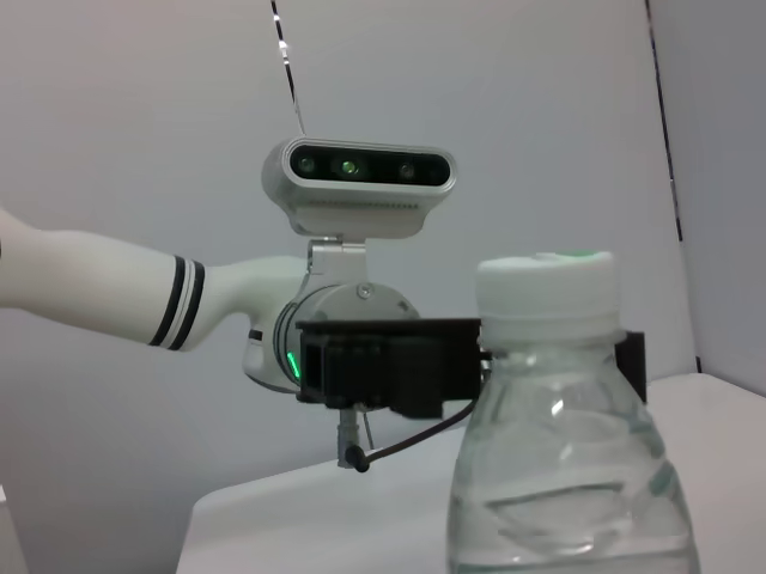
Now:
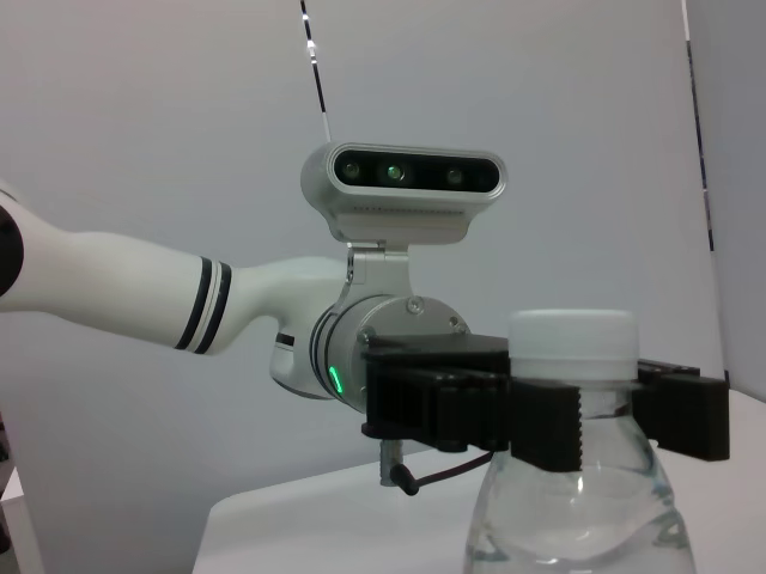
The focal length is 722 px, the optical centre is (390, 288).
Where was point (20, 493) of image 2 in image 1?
[3, 498]
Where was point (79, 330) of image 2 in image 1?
[58, 332]
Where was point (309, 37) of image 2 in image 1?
[280, 38]
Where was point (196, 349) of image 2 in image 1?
[171, 345]
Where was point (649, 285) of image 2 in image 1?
[620, 276]
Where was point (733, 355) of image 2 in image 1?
[704, 343]
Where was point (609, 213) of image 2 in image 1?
[580, 206]
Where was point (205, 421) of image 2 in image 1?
[186, 419]
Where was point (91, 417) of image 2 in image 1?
[72, 418]
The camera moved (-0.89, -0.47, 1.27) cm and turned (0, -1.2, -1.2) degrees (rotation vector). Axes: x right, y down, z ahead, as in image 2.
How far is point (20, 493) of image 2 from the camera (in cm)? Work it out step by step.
In image 1: (3, 498)
Lens distortion: small
With the camera's turn undone = (3, 498) rotated by (0, 1.2, 1.2) degrees = (18, 488)
Disparity in y = 488 - 493 = -5 px, too small to triangulate
Estimated depth ≈ 82.6 cm
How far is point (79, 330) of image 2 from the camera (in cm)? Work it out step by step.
In image 1: (58, 332)
Lens distortion: small
With the camera's turn undone = (58, 332) rotated by (0, 1.2, 1.2) degrees = (75, 325)
Disparity in y = 325 - 330 = -5 px, too small to triangulate
Estimated depth ≈ 76.8 cm
